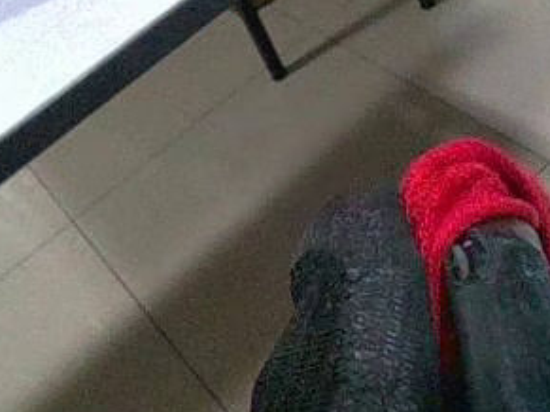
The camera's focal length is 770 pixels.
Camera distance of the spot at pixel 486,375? About 0.060 m.
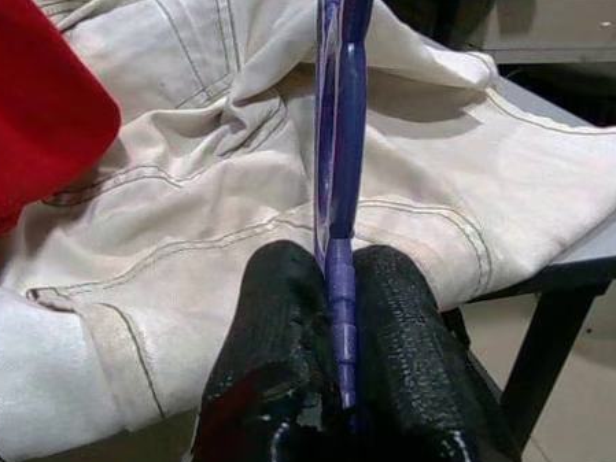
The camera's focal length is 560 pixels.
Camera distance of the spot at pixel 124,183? About 0.247 m.
